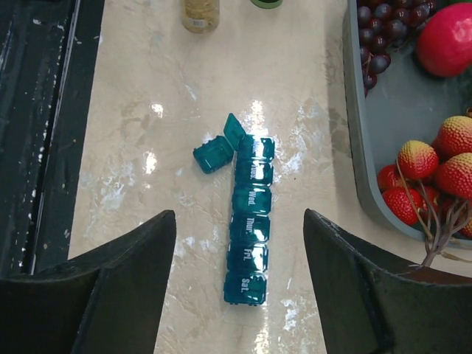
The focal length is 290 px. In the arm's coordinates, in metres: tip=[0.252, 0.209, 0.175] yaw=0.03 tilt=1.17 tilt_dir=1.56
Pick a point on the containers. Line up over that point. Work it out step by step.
Containers: pixel (248, 221)
Where the gripper would land: (226, 243)
Offset right in the image ~ 0.021 m
Offset up in the image ~ 0.019 m
Image right, in the arm's axes = (cos(yaw), sin(yaw)) = (cos(0.03), sin(0.03)) = (1.000, 0.030)
Image up, in the arm's axes = (-sin(yaw), cos(yaw)) = (-0.030, 1.000)
Move = offset right * image right + offset up * image up = 0.021 * (1.000, 0.030) + 0.019 * (-0.030, 1.000) = (0.020, 0.020) m
Goal = tip + move = (0.252, 0.209) + (0.020, 0.020) = (0.272, 0.229) m
Length of the move = sqrt(0.020**2 + 0.020**2) = 0.028 m
Already lined up (within 0.02 m)? 0.028 >= 0.02, so no
